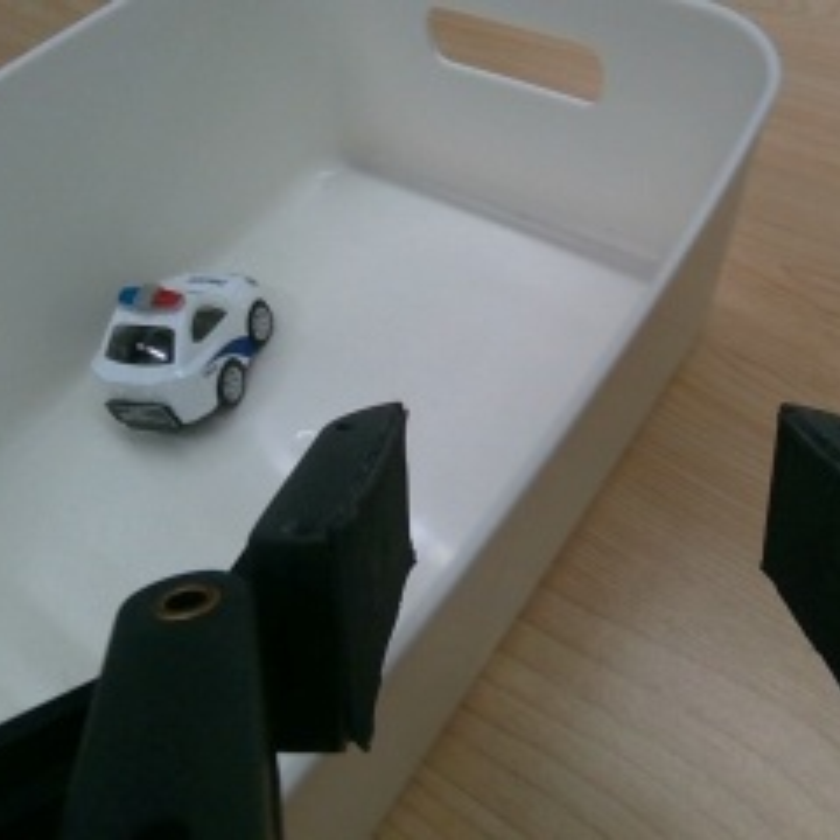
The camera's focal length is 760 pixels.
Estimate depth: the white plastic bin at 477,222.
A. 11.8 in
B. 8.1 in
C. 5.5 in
A.
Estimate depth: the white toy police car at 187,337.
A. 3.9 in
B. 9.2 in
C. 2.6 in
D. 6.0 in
B.
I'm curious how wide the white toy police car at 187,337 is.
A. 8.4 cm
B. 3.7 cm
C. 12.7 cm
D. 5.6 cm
D.
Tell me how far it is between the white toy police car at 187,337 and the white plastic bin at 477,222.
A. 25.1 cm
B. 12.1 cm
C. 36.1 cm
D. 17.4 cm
B.
